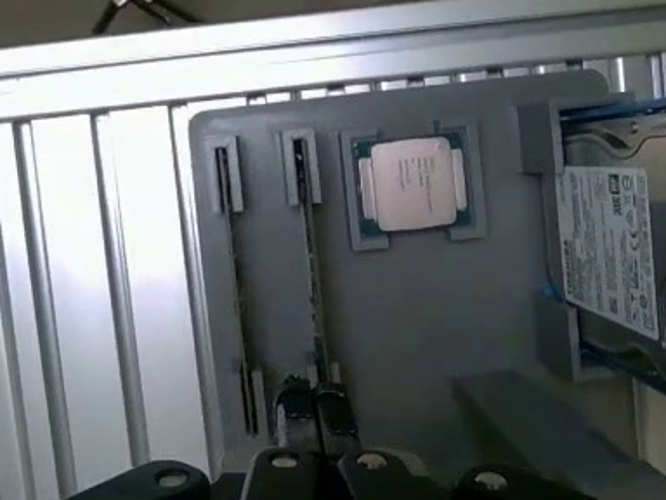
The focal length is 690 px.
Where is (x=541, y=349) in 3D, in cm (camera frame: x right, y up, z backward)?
(10.0, -4.8, -34.9)

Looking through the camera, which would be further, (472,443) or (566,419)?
(472,443)

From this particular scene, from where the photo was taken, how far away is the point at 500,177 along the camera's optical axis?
0.34 meters

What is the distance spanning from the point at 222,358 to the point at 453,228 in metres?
0.13

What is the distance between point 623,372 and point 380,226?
0.383 ft

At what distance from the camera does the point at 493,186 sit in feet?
1.12

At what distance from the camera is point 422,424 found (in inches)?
13.80

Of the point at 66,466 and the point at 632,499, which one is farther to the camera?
the point at 66,466

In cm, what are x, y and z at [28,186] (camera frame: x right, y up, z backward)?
(-15.4, 3.2, -32.8)

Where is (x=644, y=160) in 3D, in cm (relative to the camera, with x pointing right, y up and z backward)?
(10.7, 3.2, -24.9)

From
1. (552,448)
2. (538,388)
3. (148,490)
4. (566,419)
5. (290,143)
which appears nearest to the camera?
(148,490)

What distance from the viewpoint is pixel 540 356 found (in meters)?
0.35

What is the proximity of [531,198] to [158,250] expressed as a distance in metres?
0.19

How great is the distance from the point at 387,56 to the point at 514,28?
0.07 meters

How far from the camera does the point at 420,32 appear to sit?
13.39 inches

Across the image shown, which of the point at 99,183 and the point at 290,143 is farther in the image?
the point at 99,183

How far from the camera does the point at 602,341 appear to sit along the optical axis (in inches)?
11.81

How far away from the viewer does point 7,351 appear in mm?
335

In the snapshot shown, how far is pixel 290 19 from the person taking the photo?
330 mm

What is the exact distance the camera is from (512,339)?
1.155 ft

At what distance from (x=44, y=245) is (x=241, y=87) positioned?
0.13 meters

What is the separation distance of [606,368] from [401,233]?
107mm

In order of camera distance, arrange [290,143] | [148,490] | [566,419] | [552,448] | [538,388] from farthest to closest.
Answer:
[538,388]
[290,143]
[566,419]
[552,448]
[148,490]
